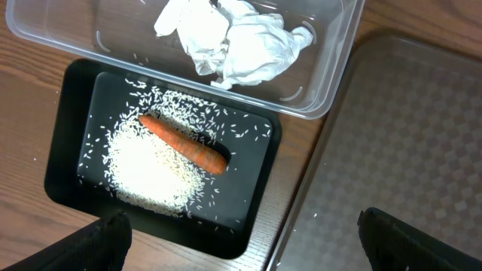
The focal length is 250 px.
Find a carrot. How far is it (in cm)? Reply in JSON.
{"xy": [201, 155], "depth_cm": 30.0}
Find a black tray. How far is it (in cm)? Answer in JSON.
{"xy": [96, 89], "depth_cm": 33.3}
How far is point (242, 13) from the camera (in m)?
0.290
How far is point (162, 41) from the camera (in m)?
0.321
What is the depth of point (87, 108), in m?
0.335
